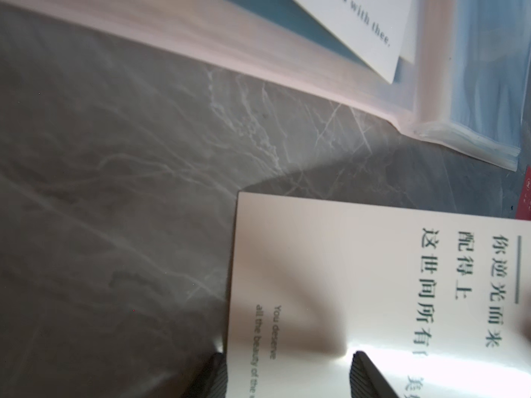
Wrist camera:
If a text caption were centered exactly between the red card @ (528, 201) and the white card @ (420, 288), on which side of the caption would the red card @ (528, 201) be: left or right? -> Right
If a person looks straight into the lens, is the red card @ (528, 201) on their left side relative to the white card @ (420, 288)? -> Yes
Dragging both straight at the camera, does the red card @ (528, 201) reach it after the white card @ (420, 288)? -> Yes
